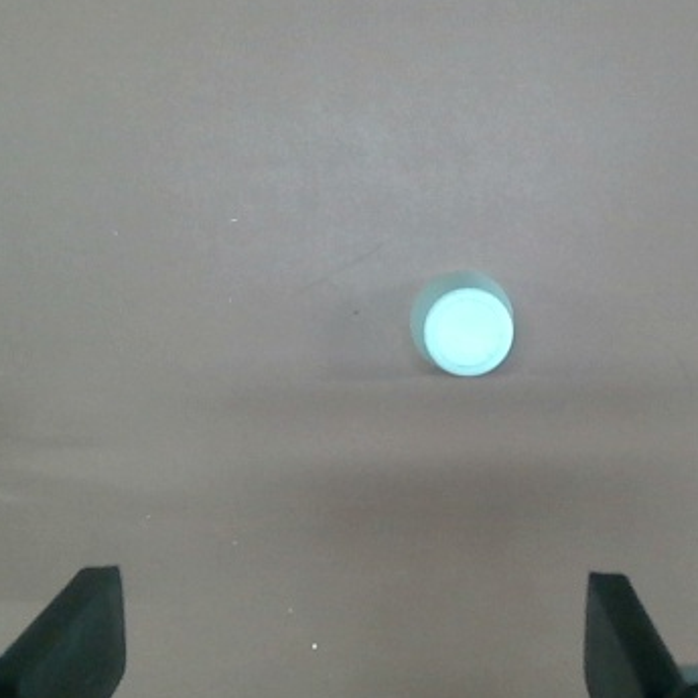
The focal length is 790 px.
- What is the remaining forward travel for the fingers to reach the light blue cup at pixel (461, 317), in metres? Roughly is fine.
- About 0.33 metres, forward only.
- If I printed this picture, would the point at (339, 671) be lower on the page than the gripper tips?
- Yes.
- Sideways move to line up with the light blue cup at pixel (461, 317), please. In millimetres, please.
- My estimate is 43 millimetres right.
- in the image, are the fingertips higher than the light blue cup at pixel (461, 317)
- No.
